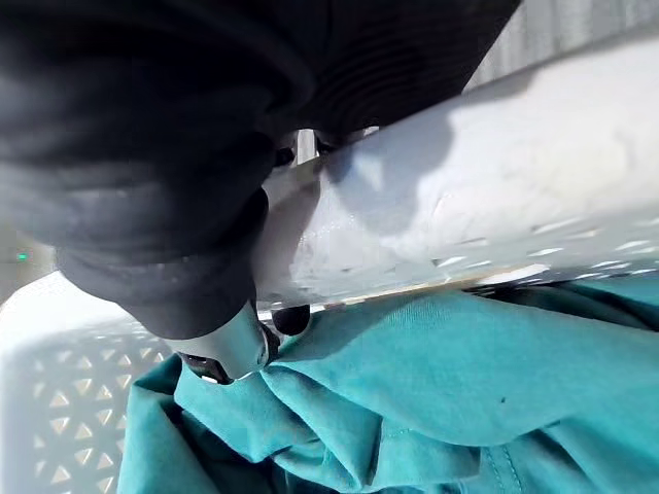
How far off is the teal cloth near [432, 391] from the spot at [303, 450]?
6.0cm

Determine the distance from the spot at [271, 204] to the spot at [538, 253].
6.6cm

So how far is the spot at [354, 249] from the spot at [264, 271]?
2.6cm

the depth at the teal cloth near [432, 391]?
9.9cm

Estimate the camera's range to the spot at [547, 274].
9.6cm

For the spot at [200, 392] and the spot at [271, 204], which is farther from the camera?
the spot at [200, 392]

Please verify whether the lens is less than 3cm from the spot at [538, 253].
nope

